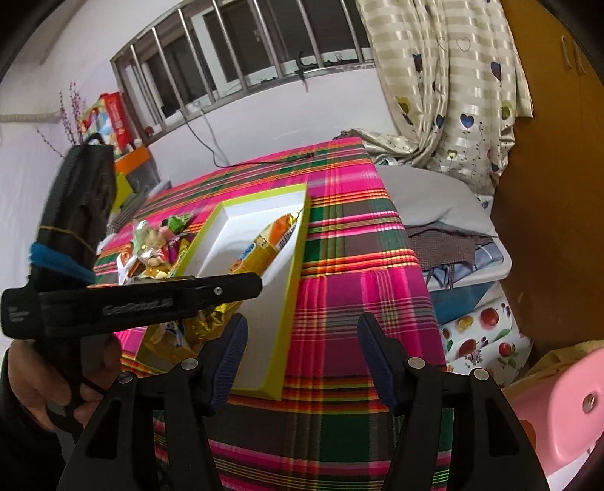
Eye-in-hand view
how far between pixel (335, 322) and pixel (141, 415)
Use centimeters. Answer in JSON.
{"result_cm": 16.5}
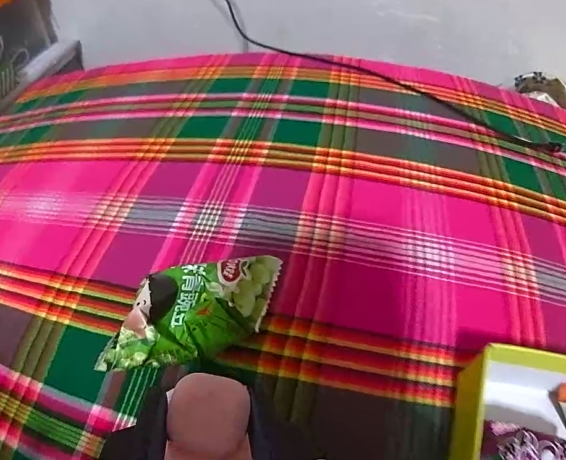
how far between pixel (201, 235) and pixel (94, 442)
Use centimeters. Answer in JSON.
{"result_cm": 12.9}
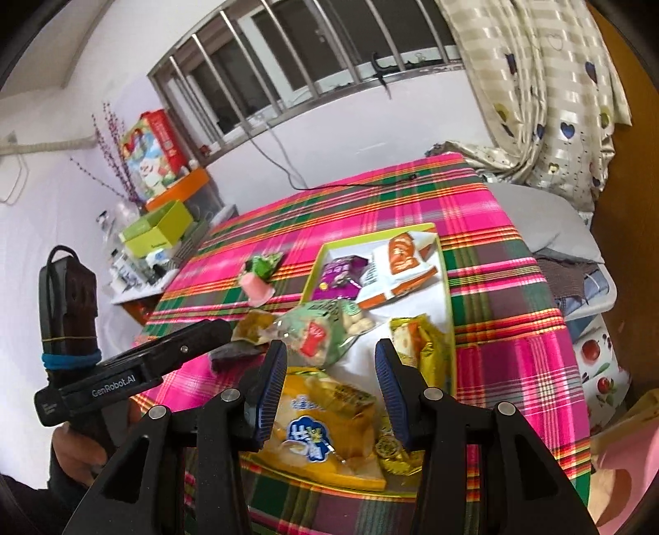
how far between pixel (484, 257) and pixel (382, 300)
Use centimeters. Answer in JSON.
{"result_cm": 13.8}
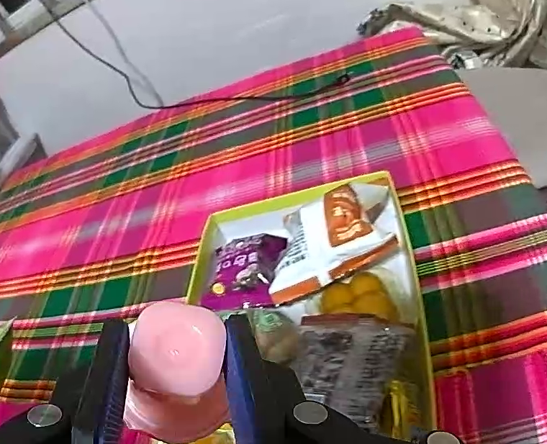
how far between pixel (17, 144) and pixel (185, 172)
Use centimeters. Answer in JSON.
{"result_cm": 65.9}
